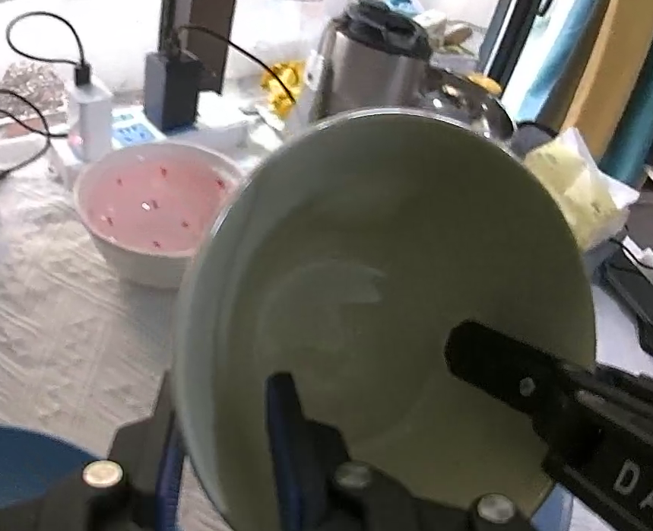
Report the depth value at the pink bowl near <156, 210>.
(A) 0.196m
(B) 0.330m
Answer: (B)
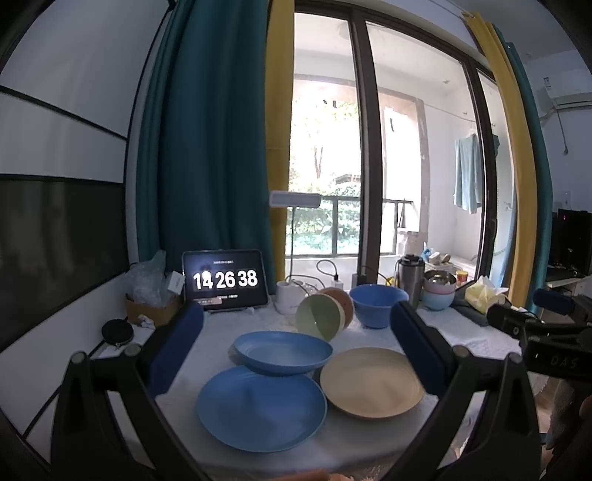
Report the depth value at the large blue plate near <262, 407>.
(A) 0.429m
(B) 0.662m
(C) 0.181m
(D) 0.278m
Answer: (D)
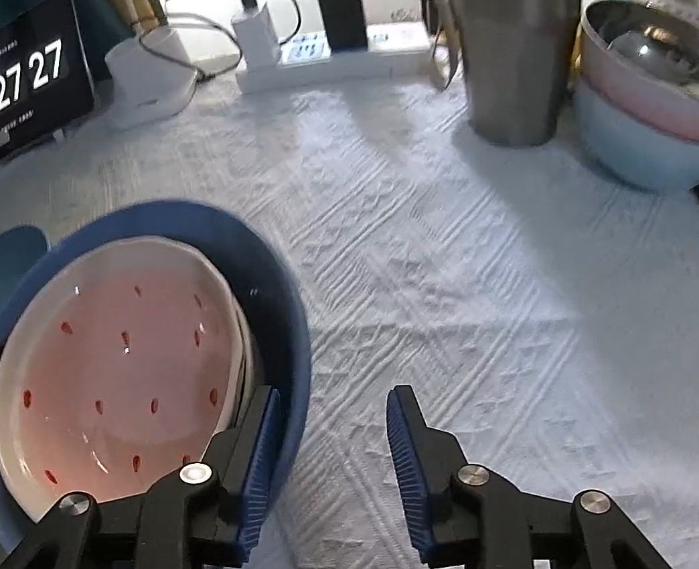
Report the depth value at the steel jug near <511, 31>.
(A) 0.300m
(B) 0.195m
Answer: (B)
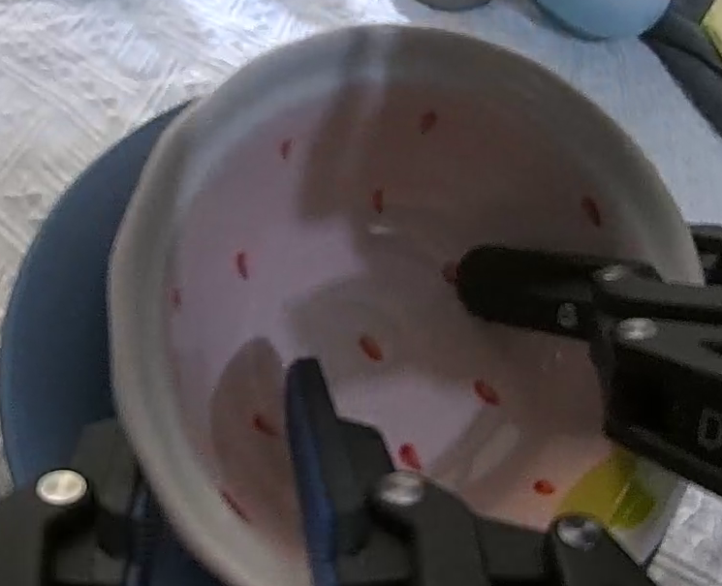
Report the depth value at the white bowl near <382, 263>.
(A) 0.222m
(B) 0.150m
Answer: (B)
